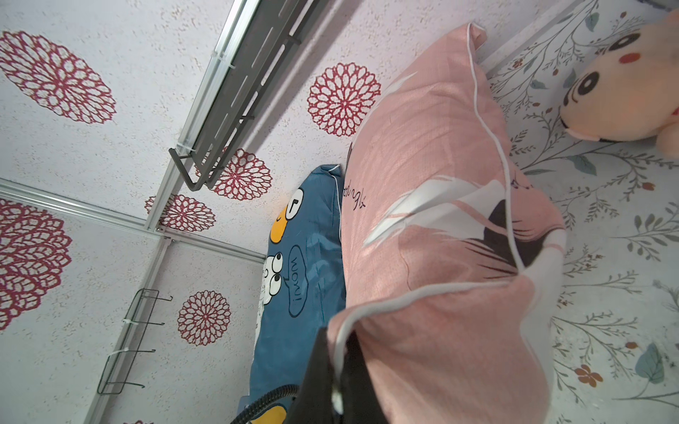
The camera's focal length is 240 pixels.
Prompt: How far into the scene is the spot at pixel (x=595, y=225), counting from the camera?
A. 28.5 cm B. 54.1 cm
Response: A

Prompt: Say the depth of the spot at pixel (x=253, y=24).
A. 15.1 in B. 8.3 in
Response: A

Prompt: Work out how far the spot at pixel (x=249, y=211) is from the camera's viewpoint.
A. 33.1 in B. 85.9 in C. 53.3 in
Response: A

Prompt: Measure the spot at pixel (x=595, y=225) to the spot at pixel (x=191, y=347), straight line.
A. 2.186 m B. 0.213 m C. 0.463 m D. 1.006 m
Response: D

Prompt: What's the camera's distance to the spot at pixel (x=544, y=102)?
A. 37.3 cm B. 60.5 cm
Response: A

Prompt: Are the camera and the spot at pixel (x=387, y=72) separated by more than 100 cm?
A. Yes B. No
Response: B

